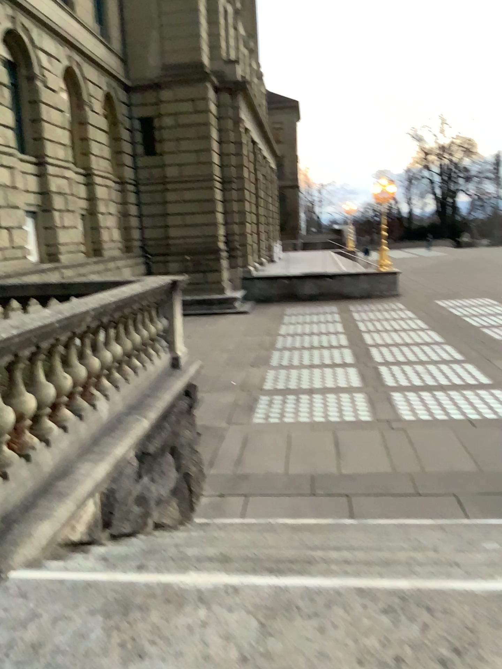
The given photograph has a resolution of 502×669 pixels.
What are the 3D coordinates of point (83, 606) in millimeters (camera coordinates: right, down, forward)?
(-713, 1198, 2381)

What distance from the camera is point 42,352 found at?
3.67m

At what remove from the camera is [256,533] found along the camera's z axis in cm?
426

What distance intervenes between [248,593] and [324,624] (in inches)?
14.7

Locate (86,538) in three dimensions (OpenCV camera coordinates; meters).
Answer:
(-1.10, 1.41, 3.71)

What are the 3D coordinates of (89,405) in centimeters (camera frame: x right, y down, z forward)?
(-128, 62, 440)

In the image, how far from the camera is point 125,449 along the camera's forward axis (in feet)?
14.5

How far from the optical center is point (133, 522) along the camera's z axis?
454 cm

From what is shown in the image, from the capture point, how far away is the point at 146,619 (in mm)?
2289

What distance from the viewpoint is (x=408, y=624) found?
2166 millimetres

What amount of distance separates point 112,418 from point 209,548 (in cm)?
143

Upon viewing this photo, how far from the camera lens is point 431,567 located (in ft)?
11.1

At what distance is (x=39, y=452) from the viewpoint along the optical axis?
3572 millimetres

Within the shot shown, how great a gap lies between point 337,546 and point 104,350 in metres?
2.46

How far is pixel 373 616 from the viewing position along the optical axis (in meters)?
2.22
